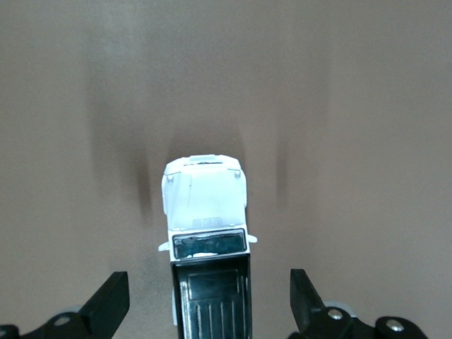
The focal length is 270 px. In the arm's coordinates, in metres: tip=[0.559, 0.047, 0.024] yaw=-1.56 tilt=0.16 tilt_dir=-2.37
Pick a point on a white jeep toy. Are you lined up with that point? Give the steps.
White jeep toy: at (207, 232)
Going straight down, the gripper lands at: (211, 276)
Offset right in the image: about -0.002 m
Offset up in the image: about 0.028 m
Image right, in the arm's axes = (cos(yaw), sin(yaw)) = (cos(-1.56), sin(-1.56)) = (0.011, -1.000)
Image up, in the arm's axes = (-sin(yaw), cos(yaw)) = (1.000, 0.011)
Move = offset right * image right + offset up * image up = -0.002 * (0.011, -1.000) + 0.028 * (1.000, 0.011) = (0.028, 0.002) m
Goal = tip + move = (0.559, 0.047) + (0.028, 0.002) = (0.587, 0.049) m
Length of the move = sqrt(0.028^2 + 0.002^2) = 0.028 m
Lined up (within 0.02 m)? 0.028 >= 0.02, so no
